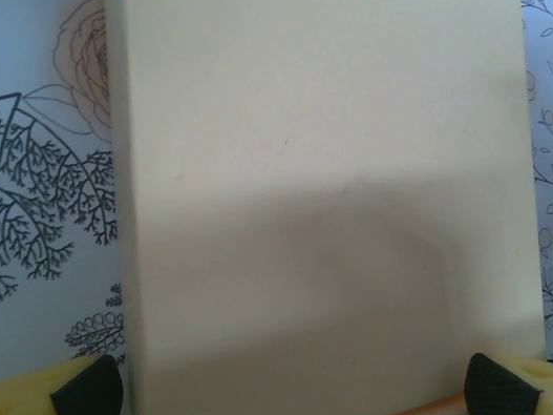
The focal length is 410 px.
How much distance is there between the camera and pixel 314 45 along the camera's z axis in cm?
8.5

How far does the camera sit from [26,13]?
3.94 inches

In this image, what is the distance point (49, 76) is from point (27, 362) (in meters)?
0.07

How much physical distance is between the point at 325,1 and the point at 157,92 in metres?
0.04

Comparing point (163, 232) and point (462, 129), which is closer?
point (163, 232)

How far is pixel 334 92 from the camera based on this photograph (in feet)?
0.28

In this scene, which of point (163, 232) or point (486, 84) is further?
point (486, 84)

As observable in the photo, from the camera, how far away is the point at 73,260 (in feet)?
0.33

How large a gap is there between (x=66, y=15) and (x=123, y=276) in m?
0.07

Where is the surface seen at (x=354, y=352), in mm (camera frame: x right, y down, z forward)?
(16, 30, 84)

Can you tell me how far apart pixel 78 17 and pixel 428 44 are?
8.6cm

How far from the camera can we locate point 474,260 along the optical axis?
97 mm

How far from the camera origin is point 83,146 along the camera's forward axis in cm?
10.2

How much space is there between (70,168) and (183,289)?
0.05m

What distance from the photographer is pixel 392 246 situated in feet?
0.29

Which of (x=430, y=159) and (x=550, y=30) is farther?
(x=550, y=30)

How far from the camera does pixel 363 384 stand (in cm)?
8.5

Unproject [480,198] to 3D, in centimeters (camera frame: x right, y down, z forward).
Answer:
(5.0, -0.2, 9.8)

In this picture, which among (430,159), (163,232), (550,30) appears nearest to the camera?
(163,232)

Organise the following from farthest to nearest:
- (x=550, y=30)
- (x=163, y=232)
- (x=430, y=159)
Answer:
1. (x=550, y=30)
2. (x=430, y=159)
3. (x=163, y=232)

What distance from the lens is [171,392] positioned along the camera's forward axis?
7.2 cm

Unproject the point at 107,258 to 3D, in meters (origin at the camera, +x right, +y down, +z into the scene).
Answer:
(-0.042, 0.013, 0.102)

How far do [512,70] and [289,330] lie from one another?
0.09 metres
